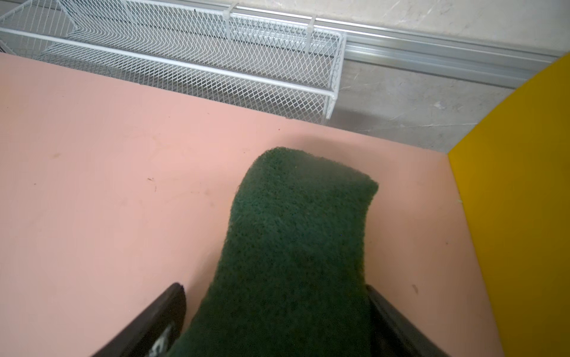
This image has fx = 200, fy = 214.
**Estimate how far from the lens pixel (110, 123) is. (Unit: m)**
approx. 0.155 meters

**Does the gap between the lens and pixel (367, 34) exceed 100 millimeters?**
yes

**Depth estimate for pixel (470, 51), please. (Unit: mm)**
approx. 224 millimeters

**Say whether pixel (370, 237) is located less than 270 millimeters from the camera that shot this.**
yes

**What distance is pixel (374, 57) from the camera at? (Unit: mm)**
approx. 245 millimeters

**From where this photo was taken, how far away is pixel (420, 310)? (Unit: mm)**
approx. 102 millimeters

